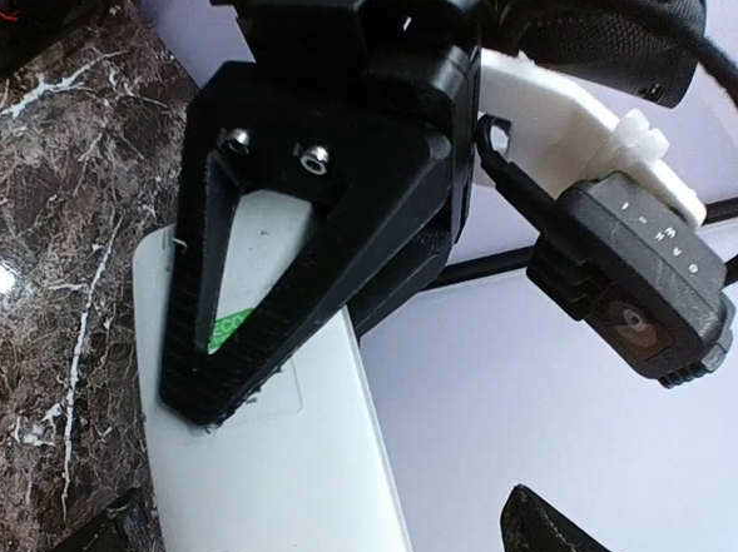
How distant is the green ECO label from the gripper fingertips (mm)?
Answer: 51
